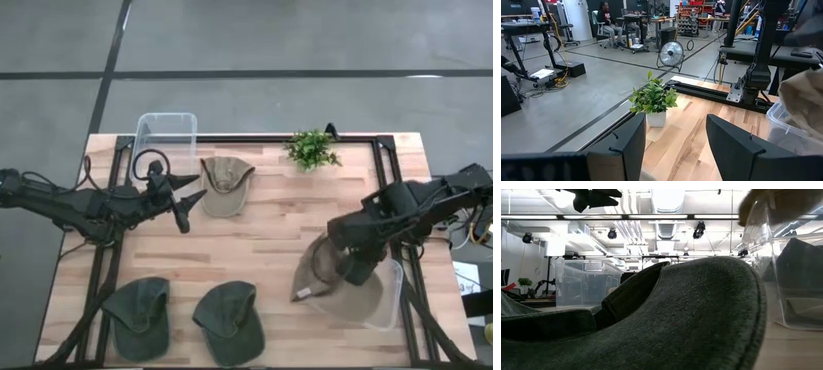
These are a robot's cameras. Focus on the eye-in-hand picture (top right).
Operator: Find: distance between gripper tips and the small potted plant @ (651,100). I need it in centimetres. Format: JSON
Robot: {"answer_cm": 38.8}
